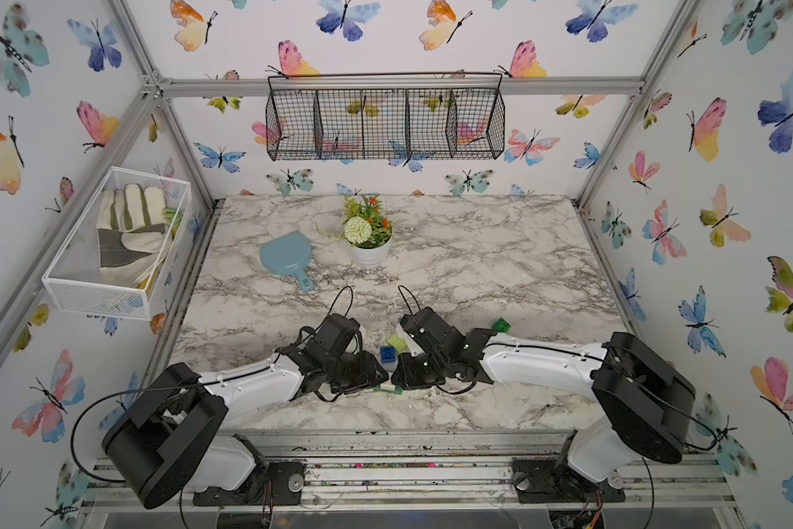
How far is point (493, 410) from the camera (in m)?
0.847
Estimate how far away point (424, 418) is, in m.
0.837
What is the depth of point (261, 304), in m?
1.012
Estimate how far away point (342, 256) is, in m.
1.108
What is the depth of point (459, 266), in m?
1.086
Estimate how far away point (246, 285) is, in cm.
104.6
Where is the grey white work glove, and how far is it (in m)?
(136, 236), 0.767 m
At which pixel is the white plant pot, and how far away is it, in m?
(368, 258), 1.034 m
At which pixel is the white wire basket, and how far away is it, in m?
(141, 220), 0.798 m
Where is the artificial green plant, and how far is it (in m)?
(364, 225), 0.933 m
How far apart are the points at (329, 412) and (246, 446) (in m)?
0.218
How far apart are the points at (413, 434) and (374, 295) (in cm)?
34.0
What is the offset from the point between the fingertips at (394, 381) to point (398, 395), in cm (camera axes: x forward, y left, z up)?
1.9, -0.9, -3.8
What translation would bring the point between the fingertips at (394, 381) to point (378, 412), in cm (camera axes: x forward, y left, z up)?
-0.5, 3.5, -6.5
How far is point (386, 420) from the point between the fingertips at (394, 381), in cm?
8.3
